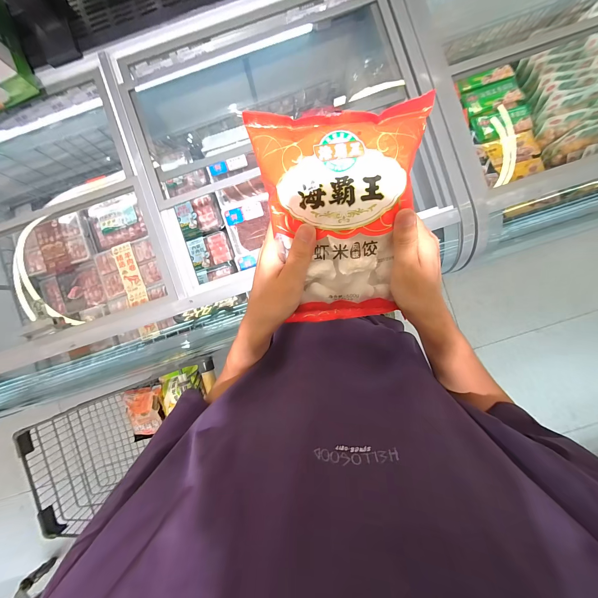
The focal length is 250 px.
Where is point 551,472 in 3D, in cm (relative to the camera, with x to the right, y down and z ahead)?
(20.4, 14.0, 20.4)

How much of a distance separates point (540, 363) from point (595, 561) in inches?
68.70

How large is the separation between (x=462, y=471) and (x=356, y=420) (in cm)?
8.6

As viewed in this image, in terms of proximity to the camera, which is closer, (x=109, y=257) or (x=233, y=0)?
(x=233, y=0)

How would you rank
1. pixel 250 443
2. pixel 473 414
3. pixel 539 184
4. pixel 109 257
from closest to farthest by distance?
pixel 250 443 → pixel 473 414 → pixel 539 184 → pixel 109 257

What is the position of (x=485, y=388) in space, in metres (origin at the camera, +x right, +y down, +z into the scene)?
(0.229, 0.109, 0.310)

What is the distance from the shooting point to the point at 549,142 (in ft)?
3.01

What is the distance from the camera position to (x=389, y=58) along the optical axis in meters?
0.64

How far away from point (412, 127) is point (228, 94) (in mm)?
844

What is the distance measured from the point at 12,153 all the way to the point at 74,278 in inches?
15.80

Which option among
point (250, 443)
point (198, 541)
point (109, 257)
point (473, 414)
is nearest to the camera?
point (198, 541)

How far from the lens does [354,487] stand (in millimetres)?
183

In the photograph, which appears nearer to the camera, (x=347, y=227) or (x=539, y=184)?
(x=347, y=227)

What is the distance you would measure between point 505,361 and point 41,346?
1960mm

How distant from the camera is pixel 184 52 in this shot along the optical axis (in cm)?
66.0

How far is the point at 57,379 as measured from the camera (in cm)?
84.3

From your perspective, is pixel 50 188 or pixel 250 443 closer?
pixel 250 443

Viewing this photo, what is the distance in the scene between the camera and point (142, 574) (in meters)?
0.16

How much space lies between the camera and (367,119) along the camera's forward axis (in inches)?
9.22

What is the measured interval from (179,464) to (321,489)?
0.444ft

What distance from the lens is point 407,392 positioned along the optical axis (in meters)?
0.27

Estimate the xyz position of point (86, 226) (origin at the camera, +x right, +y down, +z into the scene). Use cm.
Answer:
(-76.5, -26.3, 90.8)

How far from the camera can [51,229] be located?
877 millimetres
